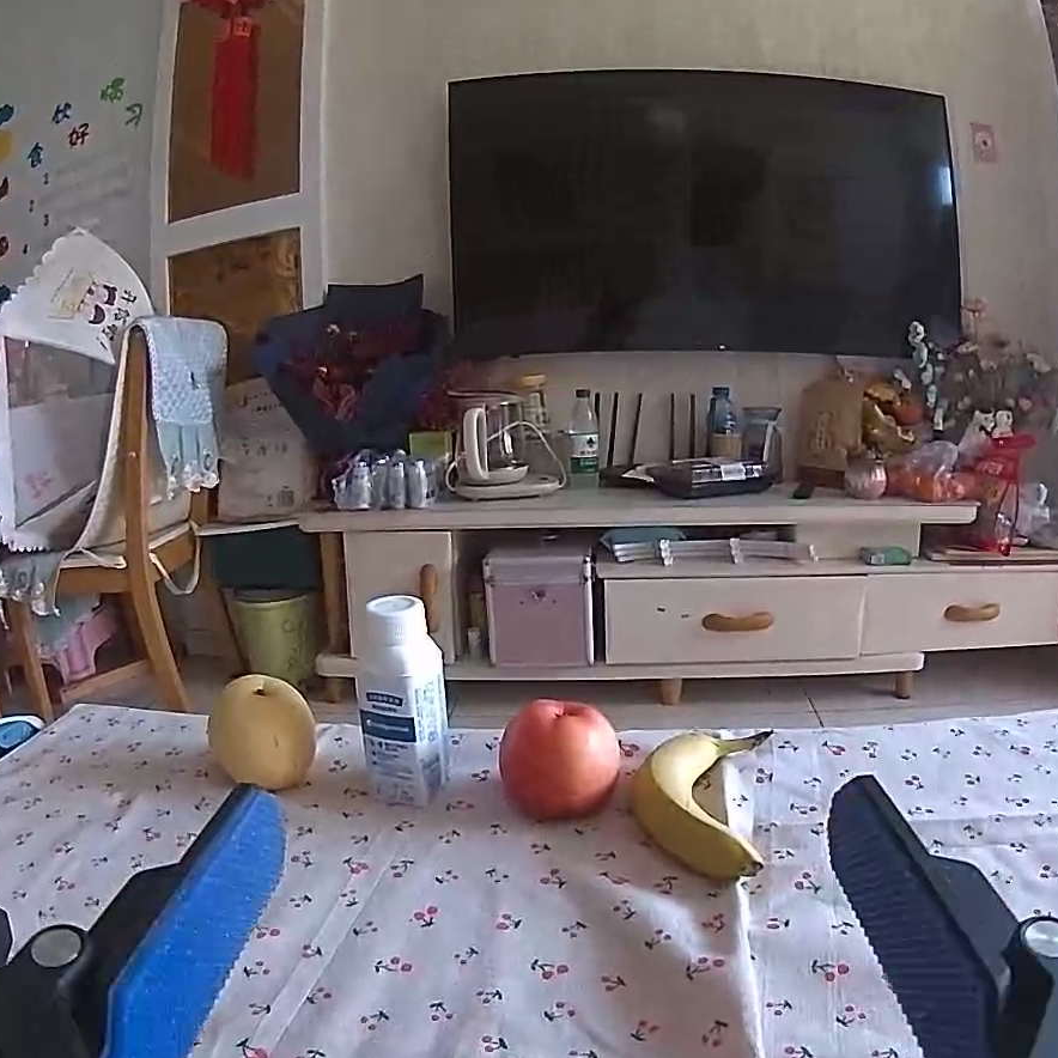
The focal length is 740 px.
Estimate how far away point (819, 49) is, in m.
1.41
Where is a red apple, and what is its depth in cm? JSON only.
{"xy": [559, 759], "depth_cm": 44.4}
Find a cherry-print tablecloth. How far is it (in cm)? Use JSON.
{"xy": [559, 996], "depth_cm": 31.2}
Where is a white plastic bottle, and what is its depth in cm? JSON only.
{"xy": [400, 703], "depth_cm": 45.5}
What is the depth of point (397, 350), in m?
1.51
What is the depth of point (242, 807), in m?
0.10
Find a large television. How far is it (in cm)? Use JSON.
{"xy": [703, 218], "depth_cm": 151.6}
